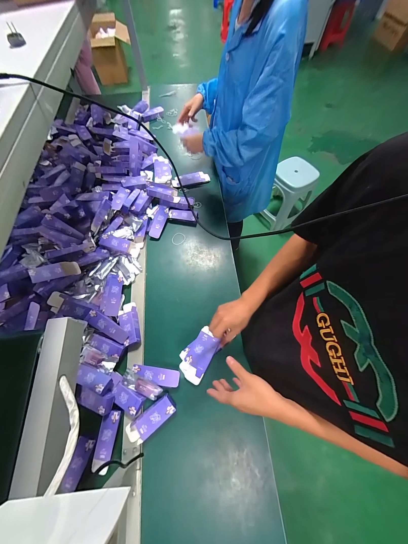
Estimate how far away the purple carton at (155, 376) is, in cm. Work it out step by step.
Edge pixels: (132, 370), (179, 378)
Actual size ≈ 14.7 cm
Size in pixels = sqrt((179 - 132)^2 + (378 - 370)^2) = 48 px
Focal length ≈ 190 px
Distance = focal length * actual size / size in pixels = 190 * 14.7 / 48 = 58.2 cm
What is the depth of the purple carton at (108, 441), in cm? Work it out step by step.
Edge pixels: (112, 410), (98, 469)
Actual size ≈ 16.5 cm
Size in pixels = sqrt((112 - 98)^2 + (469 - 410)^2) = 61 px
Distance = focal length * actual size / size in pixels = 190 * 16.5 / 61 = 51.4 cm
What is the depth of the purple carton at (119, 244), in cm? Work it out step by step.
Edge pixels: (99, 239), (139, 251)
Actual size ≈ 16.6 cm
Size in pixels = sqrt((139 - 99)^2 + (251 - 239)^2) = 42 px
Distance = focal length * actual size / size in pixels = 190 * 16.6 / 42 = 75.1 cm
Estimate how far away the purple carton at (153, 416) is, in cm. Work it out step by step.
Edge pixels: (129, 440), (173, 401)
Actual size ≈ 16.6 cm
Size in pixels = sqrt((173 - 129)^2 + (440 - 401)^2) = 59 px
Distance = focal length * actual size / size in pixels = 190 * 16.6 / 59 = 53.5 cm
